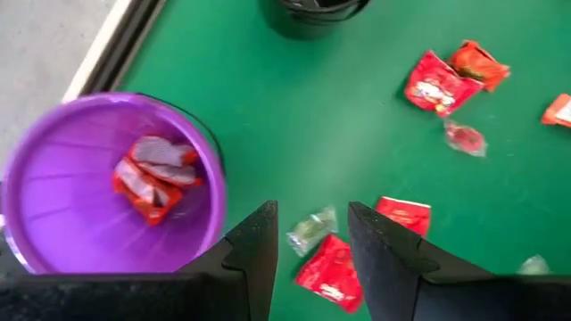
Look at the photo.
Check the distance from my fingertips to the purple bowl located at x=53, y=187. 254 millimeters.
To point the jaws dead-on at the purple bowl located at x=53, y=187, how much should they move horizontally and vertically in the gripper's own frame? 213 millimeters left / 49 millimeters down.
